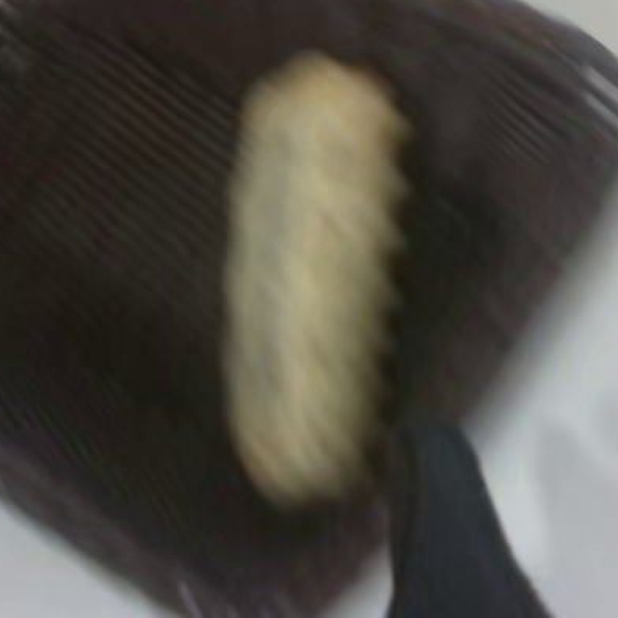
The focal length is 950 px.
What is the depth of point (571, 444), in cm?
33.3
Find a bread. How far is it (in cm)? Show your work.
Location: (314, 273)
Opposite edges: (289, 505), (328, 58)
Size in the image = sqrt((328 - 289)^2 + (505 - 58)^2) = 449 px
Real size ≈ 15.0 cm
Distance = focal length * real size / size in the image = 950 * 15.0 / 449 = 31.7 cm
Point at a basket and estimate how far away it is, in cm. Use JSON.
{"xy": [39, 259], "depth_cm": 40.7}
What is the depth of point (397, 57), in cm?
30.8
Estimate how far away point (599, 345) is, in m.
0.34
